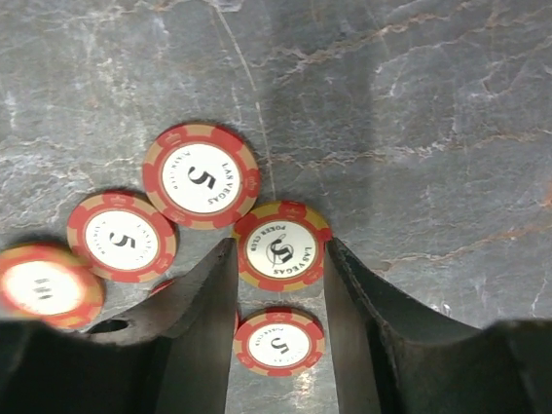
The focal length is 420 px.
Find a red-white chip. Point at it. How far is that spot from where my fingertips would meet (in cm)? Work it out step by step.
Where the fingertips would meet: at (280, 245), depth ≈ 15.0 cm
Red-white chip: at (119, 231), depth ≈ 15.3 cm
Ahead = object depth - fingertip depth = 15.3 - 15.0 = 0.3 cm
Right of the fingertips ≈ -5.9 cm
Down from the fingertips ≈ -0.5 cm
Total distance = √(ahead² + right² + down²) = √(0.3² + (-5.9)² + (-0.5)²) = 5.9 cm
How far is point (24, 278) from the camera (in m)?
0.162
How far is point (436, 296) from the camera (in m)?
0.174
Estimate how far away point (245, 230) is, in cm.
15.4
